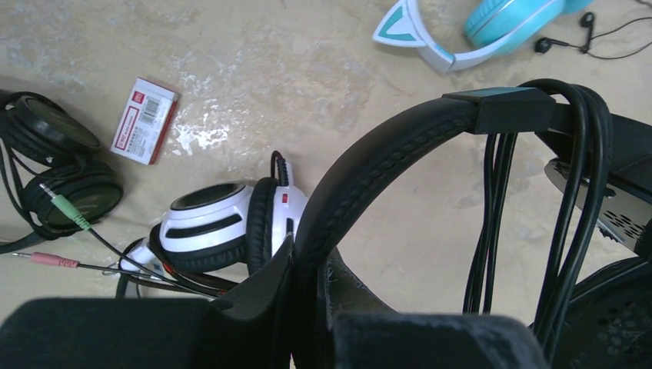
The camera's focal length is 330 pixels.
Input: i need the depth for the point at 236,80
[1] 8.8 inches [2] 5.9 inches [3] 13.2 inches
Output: [3]
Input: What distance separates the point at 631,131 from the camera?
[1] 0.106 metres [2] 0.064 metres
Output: [1]
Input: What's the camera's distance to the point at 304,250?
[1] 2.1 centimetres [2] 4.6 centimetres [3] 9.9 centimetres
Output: [3]
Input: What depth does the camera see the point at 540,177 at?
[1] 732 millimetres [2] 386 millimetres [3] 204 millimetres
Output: [2]
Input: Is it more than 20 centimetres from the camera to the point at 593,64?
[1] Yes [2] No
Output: [1]
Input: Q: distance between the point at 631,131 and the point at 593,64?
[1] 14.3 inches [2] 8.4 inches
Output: [1]
